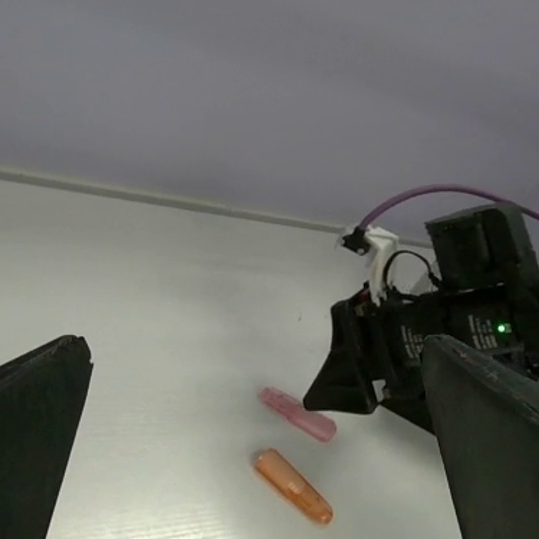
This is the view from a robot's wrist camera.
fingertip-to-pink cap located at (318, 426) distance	0.446 meters.
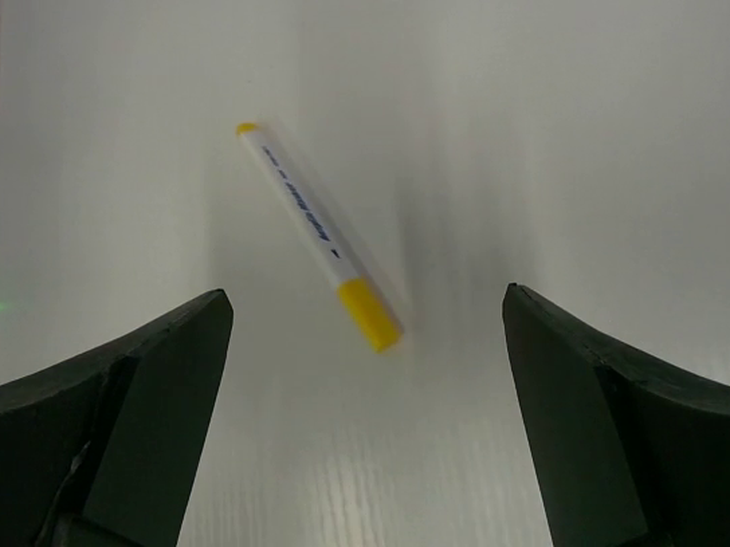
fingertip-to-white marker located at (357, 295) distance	0.065 meters.
